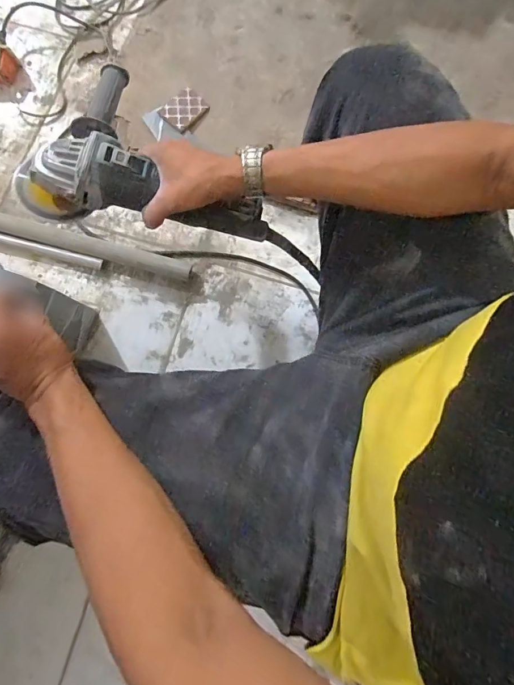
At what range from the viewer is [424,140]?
360 millimetres

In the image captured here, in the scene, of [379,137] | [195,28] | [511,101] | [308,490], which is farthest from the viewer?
[511,101]

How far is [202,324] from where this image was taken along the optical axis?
747 millimetres

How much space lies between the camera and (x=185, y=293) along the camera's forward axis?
29.59 inches

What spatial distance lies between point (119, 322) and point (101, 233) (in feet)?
0.58

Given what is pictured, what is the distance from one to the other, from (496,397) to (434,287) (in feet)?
0.58

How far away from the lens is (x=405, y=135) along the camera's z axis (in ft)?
1.22

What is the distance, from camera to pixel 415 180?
1.201 feet

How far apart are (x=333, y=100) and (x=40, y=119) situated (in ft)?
2.11

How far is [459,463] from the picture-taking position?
0.29m

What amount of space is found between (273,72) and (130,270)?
51.2 centimetres

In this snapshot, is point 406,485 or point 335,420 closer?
point 406,485

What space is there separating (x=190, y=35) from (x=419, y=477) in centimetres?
89.4

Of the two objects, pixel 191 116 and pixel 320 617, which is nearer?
pixel 320 617

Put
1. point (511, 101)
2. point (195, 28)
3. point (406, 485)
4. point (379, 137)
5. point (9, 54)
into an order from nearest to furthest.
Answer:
point (406, 485) < point (379, 137) < point (9, 54) < point (195, 28) < point (511, 101)

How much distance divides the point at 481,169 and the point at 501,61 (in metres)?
0.77

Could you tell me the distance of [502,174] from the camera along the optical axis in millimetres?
338

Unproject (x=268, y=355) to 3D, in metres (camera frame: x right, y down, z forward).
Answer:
(0.016, 0.008, 0.750)

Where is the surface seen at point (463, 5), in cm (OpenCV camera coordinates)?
(45.9, -75.3, 81.9)

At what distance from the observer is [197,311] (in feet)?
2.46

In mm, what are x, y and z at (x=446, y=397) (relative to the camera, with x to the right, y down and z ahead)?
(122, 29, 302)

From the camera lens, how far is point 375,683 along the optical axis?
41.6 centimetres

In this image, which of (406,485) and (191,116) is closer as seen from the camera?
(406,485)
